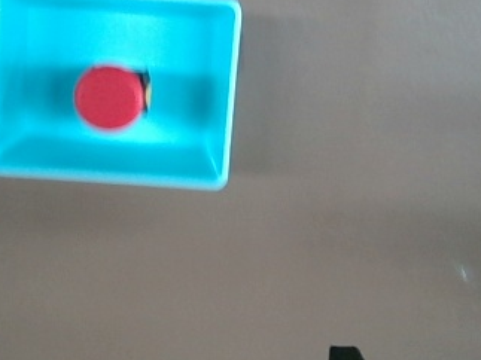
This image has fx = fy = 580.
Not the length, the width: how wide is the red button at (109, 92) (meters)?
about 0.038m
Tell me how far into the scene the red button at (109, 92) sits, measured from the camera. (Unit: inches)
about 12.4in
